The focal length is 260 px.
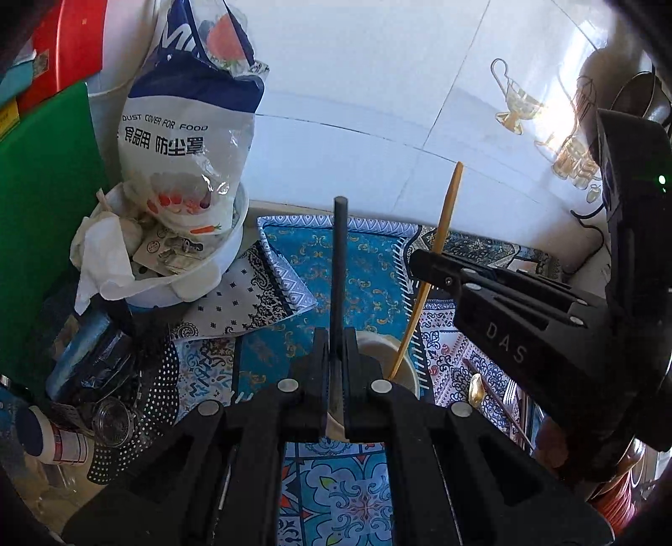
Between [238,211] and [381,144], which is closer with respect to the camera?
[238,211]

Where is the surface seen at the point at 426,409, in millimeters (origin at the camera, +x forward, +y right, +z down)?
(70, 29, 44)

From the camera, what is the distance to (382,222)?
352 millimetres

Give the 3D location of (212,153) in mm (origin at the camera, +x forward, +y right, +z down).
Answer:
(170, -97, -92)

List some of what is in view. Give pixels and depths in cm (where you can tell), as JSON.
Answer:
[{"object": "cup", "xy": [405, 370], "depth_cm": 20.0}, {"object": "black chopstick", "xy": [338, 261]}]

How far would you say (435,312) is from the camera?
1.181ft

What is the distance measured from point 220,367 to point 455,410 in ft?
0.817

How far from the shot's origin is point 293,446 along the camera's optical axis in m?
0.214

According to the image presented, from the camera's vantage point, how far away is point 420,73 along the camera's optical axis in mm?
205

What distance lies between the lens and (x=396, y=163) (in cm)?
30.1

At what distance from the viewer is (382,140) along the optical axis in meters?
0.276

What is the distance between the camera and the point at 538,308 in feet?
0.264

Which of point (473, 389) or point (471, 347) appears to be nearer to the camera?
point (473, 389)

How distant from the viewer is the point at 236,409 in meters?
0.069

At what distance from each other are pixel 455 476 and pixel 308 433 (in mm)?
46

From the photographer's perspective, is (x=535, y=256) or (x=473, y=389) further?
(x=535, y=256)

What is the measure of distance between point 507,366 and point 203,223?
0.234 metres

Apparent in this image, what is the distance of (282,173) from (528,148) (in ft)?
1.143
